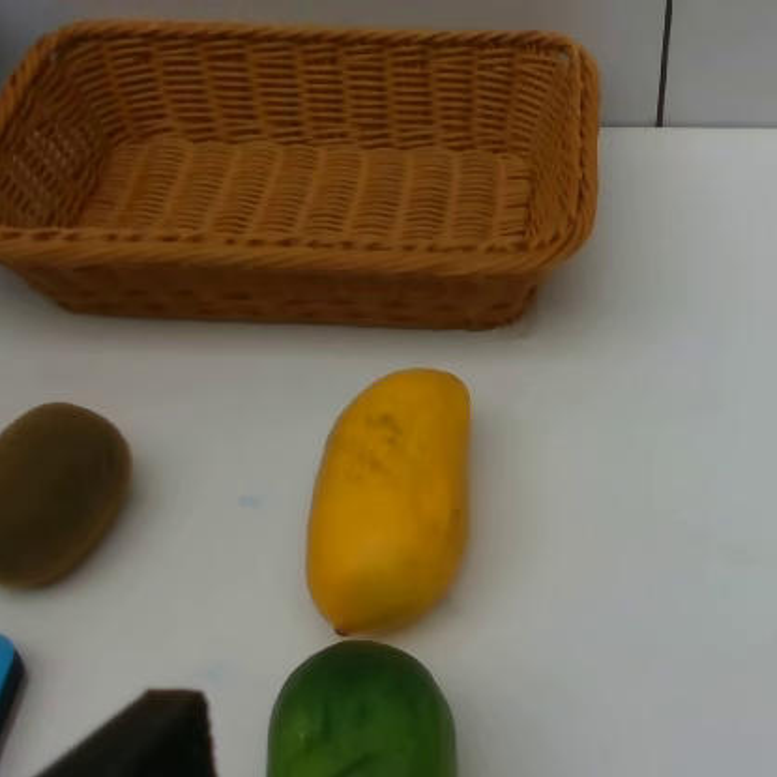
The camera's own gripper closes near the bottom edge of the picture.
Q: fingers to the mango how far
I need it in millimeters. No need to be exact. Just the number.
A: 294
